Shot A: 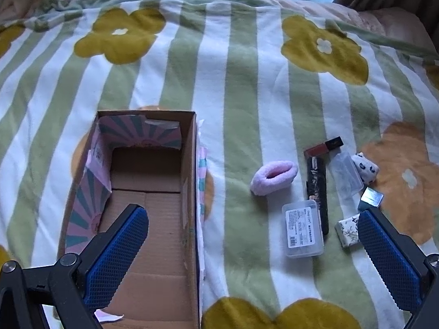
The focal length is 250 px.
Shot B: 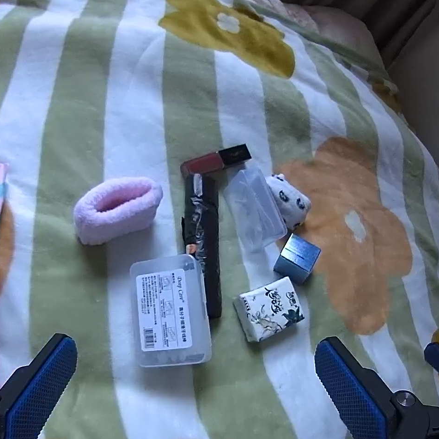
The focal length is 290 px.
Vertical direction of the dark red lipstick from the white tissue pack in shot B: up
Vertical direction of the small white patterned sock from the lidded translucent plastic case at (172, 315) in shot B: up
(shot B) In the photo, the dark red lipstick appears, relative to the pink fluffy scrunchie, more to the right.
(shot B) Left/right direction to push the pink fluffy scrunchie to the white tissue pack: right.
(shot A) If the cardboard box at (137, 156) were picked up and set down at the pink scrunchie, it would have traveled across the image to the right.
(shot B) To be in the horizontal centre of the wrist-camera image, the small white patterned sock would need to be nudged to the left.
